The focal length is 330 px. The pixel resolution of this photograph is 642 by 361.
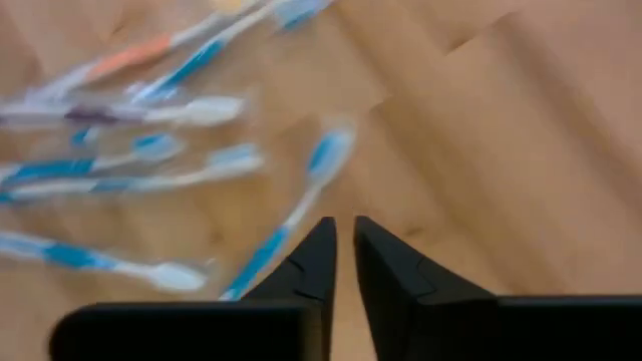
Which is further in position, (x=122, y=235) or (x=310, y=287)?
(x=122, y=235)

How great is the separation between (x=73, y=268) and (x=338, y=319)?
0.595ft

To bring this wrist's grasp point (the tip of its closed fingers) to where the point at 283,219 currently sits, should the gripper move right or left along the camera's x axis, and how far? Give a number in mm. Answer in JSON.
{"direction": "left", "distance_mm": 32}

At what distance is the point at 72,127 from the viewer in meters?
0.219

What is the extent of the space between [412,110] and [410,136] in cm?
1.6

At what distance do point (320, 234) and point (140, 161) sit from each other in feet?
0.560

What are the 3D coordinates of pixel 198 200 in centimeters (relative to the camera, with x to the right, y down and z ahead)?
(-7.7, 1.4, 21.0)

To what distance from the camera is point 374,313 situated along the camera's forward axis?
0.273 feet

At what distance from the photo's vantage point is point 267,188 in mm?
205

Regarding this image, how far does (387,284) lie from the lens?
73 mm

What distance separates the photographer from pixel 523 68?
0.188 metres

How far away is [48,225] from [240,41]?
0.181 meters

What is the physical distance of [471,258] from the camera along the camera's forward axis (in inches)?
7.43

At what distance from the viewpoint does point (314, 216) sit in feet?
0.660

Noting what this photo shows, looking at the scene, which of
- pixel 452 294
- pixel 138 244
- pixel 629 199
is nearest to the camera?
pixel 452 294

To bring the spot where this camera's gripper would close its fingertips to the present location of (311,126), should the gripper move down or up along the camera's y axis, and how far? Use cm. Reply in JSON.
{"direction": "up", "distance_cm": 5.0}

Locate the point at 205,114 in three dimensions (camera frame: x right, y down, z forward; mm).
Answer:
(-73, -40, 209)

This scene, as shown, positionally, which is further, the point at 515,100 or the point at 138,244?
the point at 138,244

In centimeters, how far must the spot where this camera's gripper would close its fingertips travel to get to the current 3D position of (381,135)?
10.2

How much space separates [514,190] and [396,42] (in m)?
0.111

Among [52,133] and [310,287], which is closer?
[310,287]

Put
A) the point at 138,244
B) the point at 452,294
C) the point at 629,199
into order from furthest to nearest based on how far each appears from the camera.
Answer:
the point at 138,244 → the point at 629,199 → the point at 452,294

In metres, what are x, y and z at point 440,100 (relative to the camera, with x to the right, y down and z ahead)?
(0.072, -0.046, 0.194)

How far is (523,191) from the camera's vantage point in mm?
186

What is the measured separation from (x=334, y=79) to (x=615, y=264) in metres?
0.190

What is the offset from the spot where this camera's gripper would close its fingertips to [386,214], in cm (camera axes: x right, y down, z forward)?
(3.0, 0.3, 8.7)

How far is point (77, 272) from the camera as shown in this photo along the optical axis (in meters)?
0.220
